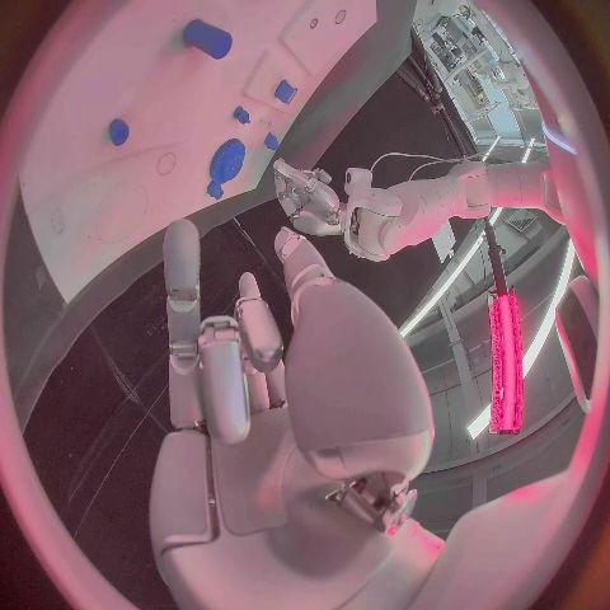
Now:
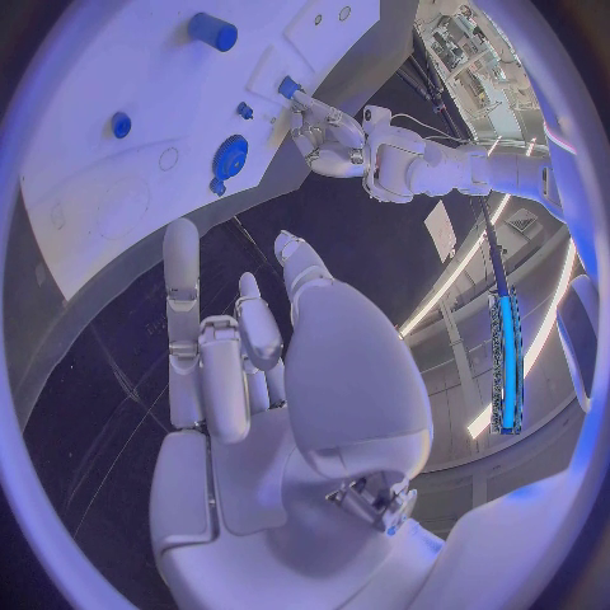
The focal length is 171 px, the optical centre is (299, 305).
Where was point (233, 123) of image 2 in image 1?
[229, 128]
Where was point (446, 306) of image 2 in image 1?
[446, 307]
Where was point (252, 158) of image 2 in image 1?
[249, 161]
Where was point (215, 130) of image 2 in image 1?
[212, 134]
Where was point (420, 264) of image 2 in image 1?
[419, 265]
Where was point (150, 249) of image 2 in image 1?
[149, 252]
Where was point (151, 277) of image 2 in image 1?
[150, 279]
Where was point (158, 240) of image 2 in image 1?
[157, 243]
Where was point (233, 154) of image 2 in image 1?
[230, 158]
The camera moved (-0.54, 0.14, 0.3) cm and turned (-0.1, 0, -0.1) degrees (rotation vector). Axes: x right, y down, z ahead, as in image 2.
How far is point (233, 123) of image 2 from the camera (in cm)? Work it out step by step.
Match in image 1: (229, 128)
Lens distortion: too large to triangulate
Depth ≈ 16.4 cm
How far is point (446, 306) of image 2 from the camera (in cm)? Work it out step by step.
Match in image 1: (446, 307)
Lens distortion: too large to triangulate
Depth ≈ 211.8 cm
